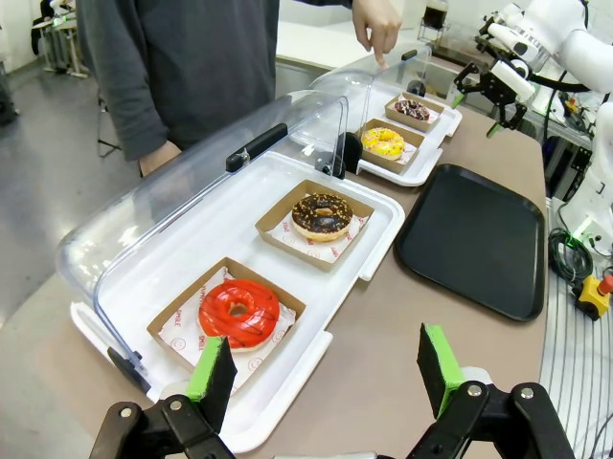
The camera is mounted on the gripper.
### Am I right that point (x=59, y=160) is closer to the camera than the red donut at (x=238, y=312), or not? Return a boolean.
False

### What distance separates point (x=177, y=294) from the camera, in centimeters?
Somewhere near 43.3 cm.

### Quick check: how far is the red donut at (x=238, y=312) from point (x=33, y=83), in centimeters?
They're about 501.7 cm apart.

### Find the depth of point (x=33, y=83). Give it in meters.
3.256 m from the camera.

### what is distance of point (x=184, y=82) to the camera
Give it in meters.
0.554 m.

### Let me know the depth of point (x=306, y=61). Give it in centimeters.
I'd estimate 115.7 cm.

